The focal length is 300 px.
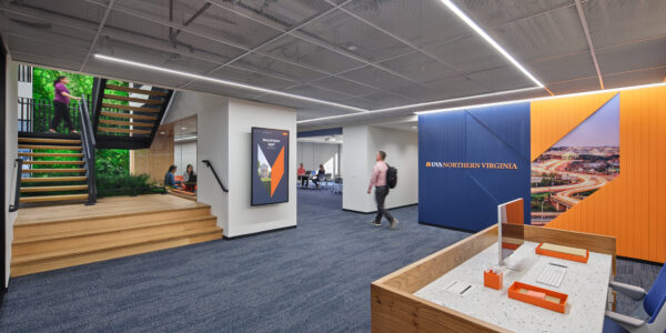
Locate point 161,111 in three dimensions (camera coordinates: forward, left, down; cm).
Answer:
(731, 420, -134)

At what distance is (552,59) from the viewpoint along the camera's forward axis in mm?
3307

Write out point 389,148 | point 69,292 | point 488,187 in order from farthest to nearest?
1. point 389,148
2. point 488,187
3. point 69,292

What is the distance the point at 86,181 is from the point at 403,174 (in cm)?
799

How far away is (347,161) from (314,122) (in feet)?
4.98

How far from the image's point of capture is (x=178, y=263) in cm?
428

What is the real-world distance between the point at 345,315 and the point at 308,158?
51.6ft

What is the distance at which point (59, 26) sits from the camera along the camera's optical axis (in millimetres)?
2605

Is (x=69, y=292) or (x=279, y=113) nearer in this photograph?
(x=69, y=292)

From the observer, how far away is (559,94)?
4969 millimetres

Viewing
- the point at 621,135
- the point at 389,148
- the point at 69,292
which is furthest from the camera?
the point at 389,148

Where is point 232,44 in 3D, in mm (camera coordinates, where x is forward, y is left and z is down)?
(3025, 1017, -1231)

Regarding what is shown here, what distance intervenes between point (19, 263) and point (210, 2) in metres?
4.18

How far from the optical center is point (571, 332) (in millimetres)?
1334

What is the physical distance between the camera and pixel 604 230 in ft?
15.5

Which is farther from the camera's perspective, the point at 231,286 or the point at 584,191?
the point at 584,191

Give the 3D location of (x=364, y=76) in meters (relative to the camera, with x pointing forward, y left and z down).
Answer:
(4.02, -0.43, -1.22)

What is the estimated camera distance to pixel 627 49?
2.96 meters

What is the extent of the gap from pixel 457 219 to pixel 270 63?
503cm

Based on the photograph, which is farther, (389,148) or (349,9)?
(389,148)

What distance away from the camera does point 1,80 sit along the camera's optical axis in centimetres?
303

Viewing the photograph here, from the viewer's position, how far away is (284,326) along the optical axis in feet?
8.80

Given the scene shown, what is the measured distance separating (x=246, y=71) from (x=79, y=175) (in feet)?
17.6
